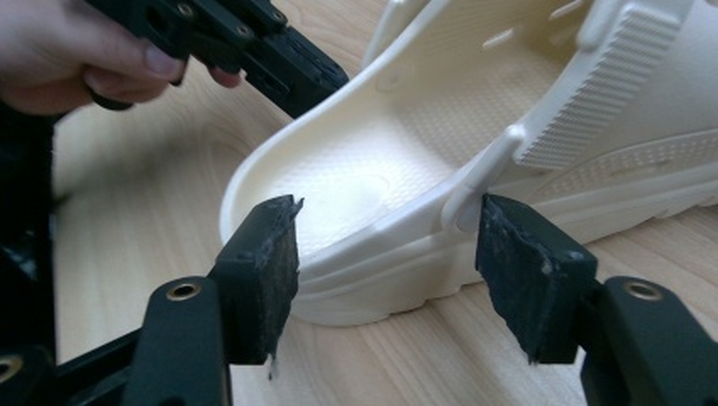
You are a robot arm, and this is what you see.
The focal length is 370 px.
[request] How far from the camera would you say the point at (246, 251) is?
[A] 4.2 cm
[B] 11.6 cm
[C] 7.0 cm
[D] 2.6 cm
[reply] C
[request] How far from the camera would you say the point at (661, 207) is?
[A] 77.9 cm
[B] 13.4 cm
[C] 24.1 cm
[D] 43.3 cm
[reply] B
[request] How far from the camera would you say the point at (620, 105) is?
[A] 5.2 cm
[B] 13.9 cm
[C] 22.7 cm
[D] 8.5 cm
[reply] D
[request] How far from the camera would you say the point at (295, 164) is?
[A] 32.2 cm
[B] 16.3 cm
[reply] B
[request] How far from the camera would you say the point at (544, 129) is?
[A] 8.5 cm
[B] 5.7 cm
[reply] A
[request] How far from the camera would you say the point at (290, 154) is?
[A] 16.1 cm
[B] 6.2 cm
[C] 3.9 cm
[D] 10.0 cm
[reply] A
